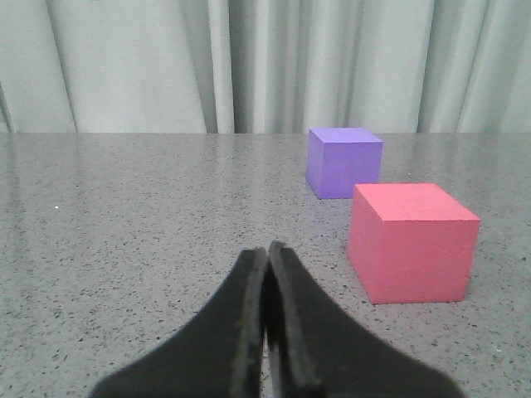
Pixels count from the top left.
the purple cube @ (343, 161) how wide
Tell me briefly. That'd be about 0.079m.
Work out how far the purple cube @ (343, 161) is from the pink-red cube @ (413, 235). Tell me briefly. That's roughly 0.166m.
Teleop here, how wide is the pink-red cube @ (413, 235) so I can set the jaws? Tell me briefly. 0.083m or so.
